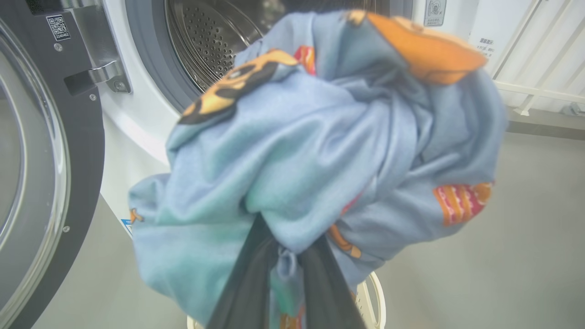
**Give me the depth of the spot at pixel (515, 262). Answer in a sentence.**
The spot at pixel (515, 262) sits about 60.8 centimetres away.

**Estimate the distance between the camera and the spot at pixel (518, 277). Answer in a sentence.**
That's 57.3 centimetres.

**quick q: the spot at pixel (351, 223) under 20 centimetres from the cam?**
yes

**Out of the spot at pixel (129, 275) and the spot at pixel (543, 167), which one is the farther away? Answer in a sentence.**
The spot at pixel (543, 167) is further.

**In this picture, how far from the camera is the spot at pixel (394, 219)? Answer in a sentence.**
It's about 8.6 centimetres away.

